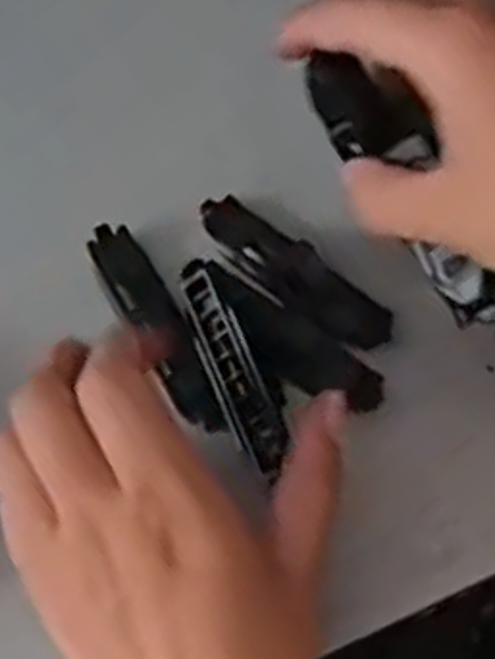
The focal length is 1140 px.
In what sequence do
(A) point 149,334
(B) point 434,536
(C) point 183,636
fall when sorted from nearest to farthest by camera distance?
(C) point 183,636
(B) point 434,536
(A) point 149,334

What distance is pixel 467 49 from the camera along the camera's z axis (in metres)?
0.318

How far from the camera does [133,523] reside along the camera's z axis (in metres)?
0.306

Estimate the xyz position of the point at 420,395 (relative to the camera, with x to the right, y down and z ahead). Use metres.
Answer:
(0.059, 0.023, 0.385)

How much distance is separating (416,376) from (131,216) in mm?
118

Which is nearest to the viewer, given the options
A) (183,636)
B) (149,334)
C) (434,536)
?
(183,636)

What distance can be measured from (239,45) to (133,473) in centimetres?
20.2

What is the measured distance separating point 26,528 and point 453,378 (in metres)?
0.155

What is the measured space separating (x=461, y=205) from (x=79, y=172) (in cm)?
16.5

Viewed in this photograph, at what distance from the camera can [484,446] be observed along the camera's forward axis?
0.378 m

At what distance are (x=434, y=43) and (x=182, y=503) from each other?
0.146 m

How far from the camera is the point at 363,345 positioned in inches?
15.36

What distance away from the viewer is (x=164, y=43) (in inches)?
17.62

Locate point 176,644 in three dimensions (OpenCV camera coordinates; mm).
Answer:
(-19, 85, 300)

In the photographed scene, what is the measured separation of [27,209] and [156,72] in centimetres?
7.2

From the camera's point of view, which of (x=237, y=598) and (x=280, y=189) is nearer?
(x=237, y=598)

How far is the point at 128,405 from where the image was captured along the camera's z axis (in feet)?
1.003

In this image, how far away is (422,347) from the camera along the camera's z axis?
0.392m

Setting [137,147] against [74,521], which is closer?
[74,521]

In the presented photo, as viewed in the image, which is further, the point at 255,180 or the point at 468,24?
the point at 255,180

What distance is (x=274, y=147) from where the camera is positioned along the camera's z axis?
1.370 ft

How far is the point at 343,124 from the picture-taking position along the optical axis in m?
0.364

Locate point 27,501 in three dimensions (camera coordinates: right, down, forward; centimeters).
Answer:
(-6.2, 4.9, 32.1)
